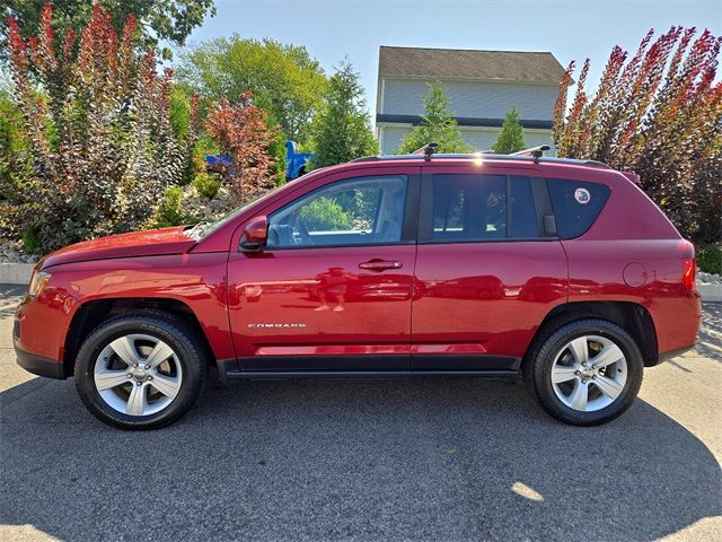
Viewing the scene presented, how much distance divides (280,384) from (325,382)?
0.38 m

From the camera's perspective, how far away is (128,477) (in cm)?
252

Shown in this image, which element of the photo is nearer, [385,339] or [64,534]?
[64,534]

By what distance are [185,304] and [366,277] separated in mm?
1209

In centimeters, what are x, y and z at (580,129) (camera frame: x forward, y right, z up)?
(812, 396, 256)

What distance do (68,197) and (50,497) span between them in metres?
5.75

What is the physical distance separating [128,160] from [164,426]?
5.52 m

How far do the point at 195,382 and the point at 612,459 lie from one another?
2.70 metres

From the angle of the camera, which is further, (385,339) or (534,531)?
(385,339)

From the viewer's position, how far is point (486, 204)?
10.3 feet

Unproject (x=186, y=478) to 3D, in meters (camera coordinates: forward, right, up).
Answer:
(2.52, -0.98, -1.16)

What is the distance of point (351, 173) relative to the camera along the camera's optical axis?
10.4 feet

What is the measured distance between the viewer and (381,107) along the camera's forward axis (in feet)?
75.1

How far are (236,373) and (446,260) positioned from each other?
5.27 feet

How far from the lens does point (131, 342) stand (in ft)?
9.84

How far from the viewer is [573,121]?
8.11m

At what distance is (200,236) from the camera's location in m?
3.16

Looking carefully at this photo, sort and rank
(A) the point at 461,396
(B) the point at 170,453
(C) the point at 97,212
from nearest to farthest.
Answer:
(B) the point at 170,453 → (A) the point at 461,396 → (C) the point at 97,212

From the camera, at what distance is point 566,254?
3.04 metres

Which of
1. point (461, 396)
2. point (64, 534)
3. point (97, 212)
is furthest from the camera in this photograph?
point (97, 212)

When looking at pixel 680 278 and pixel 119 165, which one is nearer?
pixel 680 278

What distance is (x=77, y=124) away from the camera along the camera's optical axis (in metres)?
6.91

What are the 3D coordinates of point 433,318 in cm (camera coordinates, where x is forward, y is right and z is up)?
(302, 49, -32)
